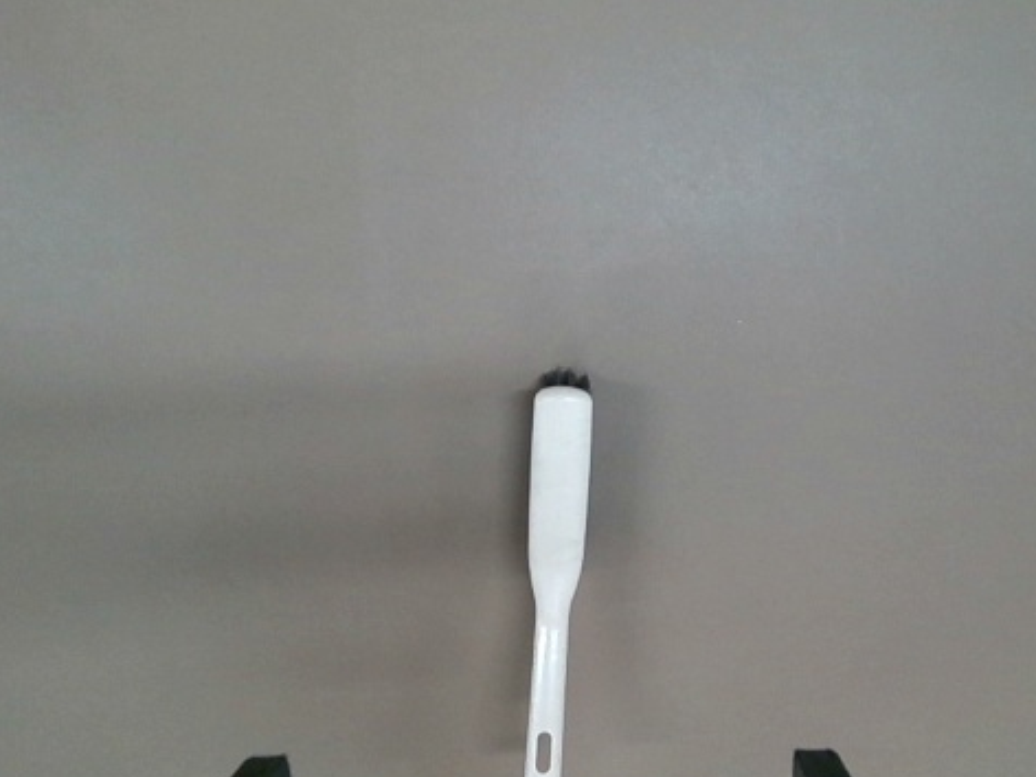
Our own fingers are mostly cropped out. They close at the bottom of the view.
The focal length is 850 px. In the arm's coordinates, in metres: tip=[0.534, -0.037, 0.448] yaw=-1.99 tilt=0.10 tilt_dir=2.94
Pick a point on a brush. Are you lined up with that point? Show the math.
Brush: pixel (562, 409)
Going straight down, the gripper lands at: (563, 417)
Error right in the image ≈ 0.000 m
Error up in the image ≈ 0.005 m
Image right, in the arm's axes = (cos(yaw), sin(yaw)) = (cos(-1.99), sin(-1.99)) = (-0.407, -0.913)
Image up, in the arm's axes = (-sin(yaw), cos(yaw)) = (0.913, -0.407)
Move = error right × image right + error up × image up = 0.000 × (-0.407, -0.913) + 0.005 × (0.913, -0.407) = (0.005, -0.002) m
Goal = tip + move = (0.534, -0.037) + (0.005, -0.002) = (0.539, -0.039) m
Distance to move = √(0.005² + (-0.002)²) = 0.005 m
Lined up (within 0.02 m)? 0.005 < 0.02, so yes
